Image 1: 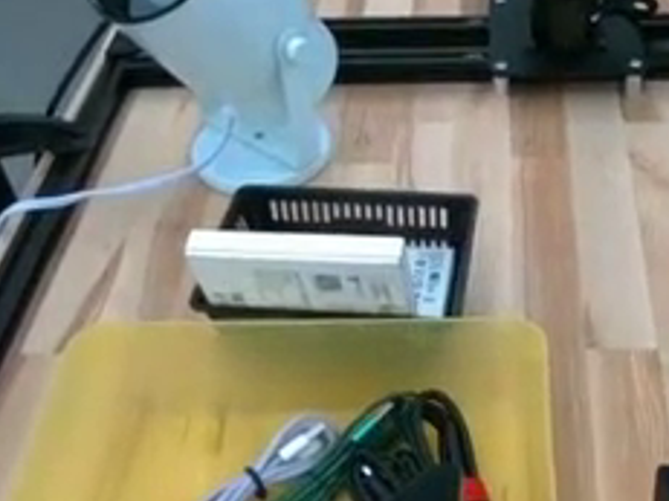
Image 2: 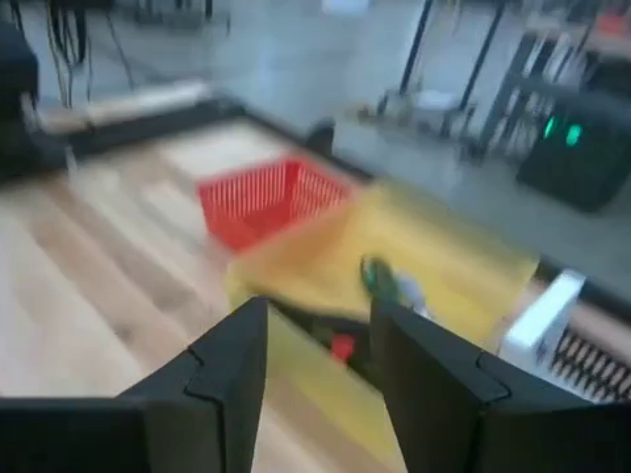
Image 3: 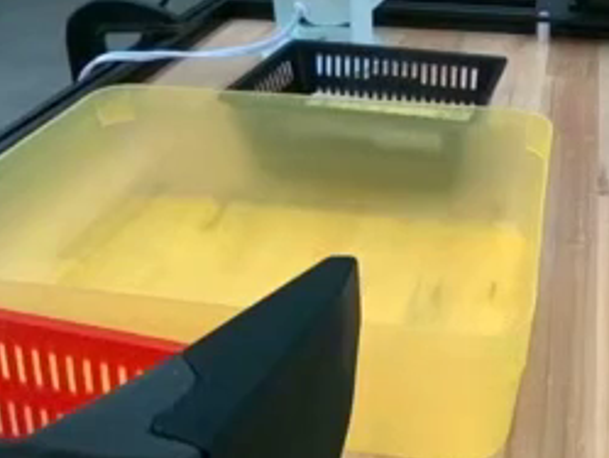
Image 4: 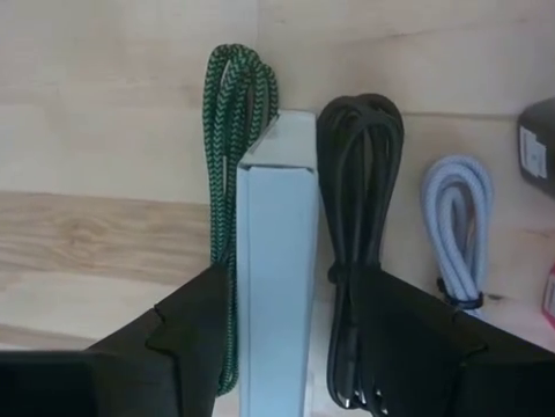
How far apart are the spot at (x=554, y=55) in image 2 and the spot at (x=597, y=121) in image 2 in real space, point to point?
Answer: 0.608 meters
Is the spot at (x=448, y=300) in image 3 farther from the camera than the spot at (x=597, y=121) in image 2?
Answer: no
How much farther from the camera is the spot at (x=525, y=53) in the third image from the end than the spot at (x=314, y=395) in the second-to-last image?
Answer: 2.723 meters
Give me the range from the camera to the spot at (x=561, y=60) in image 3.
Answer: 0.650 meters
